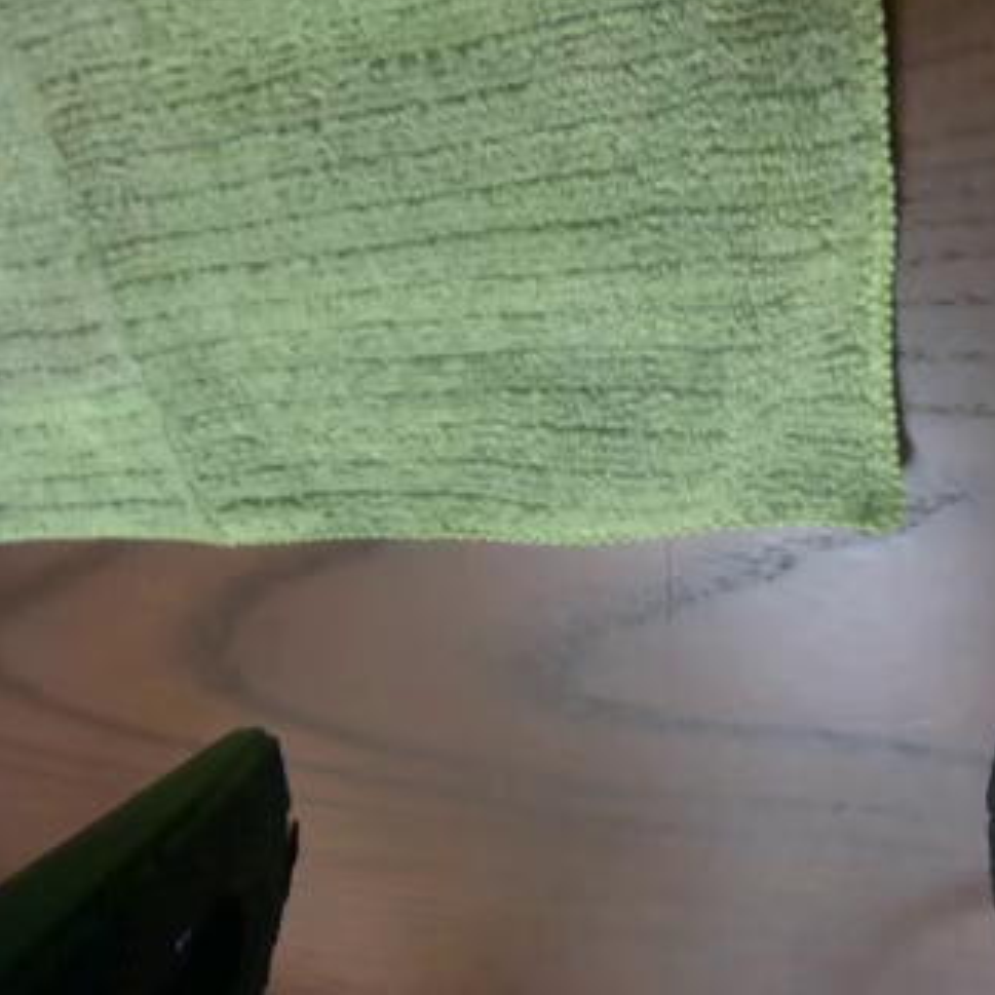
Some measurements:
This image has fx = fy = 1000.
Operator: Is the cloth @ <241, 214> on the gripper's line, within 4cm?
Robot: Nope
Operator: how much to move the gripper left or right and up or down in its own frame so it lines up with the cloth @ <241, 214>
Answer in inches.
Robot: Left by 2.8in / up by 1.2in
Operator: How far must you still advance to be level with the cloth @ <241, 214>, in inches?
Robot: 4.5in
